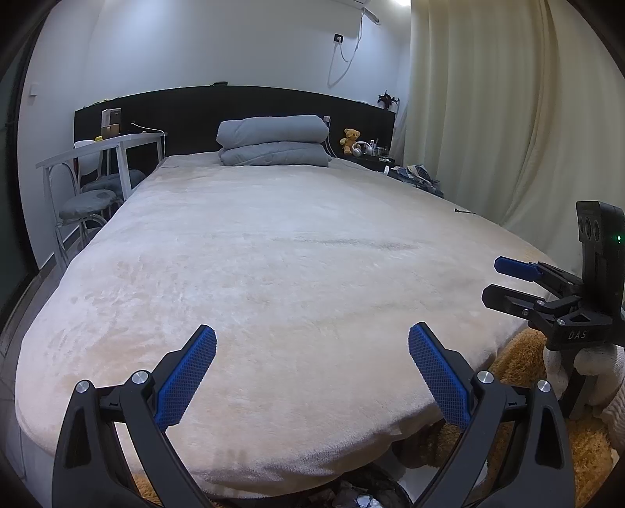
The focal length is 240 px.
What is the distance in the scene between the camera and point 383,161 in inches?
77.20

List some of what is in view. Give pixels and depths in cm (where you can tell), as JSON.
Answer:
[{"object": "bed", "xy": [273, 254], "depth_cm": 41.0}, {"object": "brown shaggy rug", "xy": [519, 351]}, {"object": "folded grey quilt", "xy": [272, 137], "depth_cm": 127.5}]

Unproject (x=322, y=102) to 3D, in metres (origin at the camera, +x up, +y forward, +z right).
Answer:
(1.403, 1.813, 0.077)

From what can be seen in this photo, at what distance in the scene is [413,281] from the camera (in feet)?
1.283

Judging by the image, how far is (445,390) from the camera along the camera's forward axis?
72 millimetres

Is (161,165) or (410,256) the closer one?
(410,256)

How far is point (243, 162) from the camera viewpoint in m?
1.244

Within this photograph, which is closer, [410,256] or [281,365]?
[281,365]

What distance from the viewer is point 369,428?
0.189 m

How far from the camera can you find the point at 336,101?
1.848 metres

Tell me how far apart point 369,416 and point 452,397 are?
0.167 meters

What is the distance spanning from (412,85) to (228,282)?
7.551ft

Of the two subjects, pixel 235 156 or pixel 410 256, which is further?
pixel 235 156

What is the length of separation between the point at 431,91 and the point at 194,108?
1932 mm

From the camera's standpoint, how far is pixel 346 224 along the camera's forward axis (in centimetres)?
55.9

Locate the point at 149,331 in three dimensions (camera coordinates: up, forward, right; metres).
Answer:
(-0.081, 0.224, -0.192)

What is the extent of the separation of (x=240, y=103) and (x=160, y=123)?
671mm

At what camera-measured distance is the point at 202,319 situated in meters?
0.261
